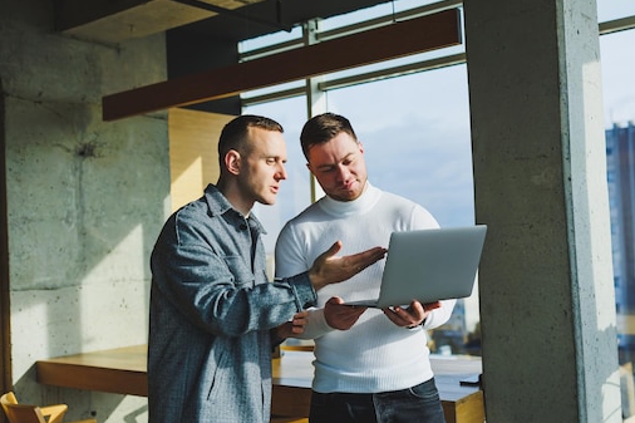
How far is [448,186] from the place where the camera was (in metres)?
5.46

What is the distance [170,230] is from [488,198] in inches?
52.2

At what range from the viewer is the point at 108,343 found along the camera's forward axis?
5.33 meters

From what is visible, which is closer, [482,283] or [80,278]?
[482,283]

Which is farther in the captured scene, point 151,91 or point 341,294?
point 151,91

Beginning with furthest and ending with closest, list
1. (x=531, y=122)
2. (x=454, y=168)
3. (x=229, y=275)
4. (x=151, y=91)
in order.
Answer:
1. (x=454, y=168)
2. (x=151, y=91)
3. (x=531, y=122)
4. (x=229, y=275)

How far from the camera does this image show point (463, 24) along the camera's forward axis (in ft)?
10.3

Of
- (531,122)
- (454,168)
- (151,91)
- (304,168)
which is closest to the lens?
(531,122)

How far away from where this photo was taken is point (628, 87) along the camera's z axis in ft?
15.5

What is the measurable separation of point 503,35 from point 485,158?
17.6 inches

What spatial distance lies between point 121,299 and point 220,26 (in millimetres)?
2216

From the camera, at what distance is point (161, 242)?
2031 millimetres

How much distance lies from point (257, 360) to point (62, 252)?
11.0 feet

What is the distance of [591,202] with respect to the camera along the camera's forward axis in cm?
282

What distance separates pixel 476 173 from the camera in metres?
2.91

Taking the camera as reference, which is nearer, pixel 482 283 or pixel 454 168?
pixel 482 283

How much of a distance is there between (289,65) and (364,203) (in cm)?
181

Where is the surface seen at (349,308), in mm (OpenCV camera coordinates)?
(85, 255, 2073)

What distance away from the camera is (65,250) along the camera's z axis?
510 cm

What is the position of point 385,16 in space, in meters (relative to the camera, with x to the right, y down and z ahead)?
(0.49, -1.40, 5.66)

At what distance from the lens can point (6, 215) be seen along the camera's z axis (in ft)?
15.7

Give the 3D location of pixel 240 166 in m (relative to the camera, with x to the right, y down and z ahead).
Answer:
(-0.21, -0.12, 2.13)

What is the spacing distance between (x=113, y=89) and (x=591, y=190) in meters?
3.61
